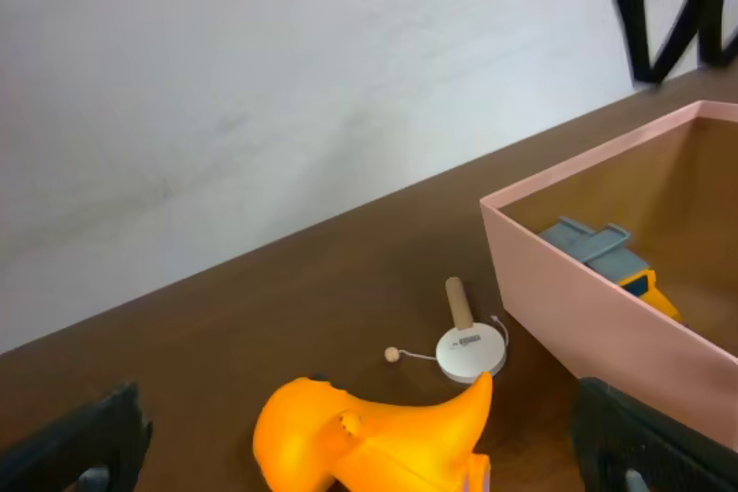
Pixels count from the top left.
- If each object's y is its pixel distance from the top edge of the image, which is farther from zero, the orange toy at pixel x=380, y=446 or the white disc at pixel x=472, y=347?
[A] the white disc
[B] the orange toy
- [B] the orange toy
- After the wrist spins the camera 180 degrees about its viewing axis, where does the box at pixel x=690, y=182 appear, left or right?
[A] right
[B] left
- [B] left
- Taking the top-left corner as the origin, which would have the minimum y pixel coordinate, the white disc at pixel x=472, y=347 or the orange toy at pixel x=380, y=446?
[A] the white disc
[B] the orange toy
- [A] the white disc
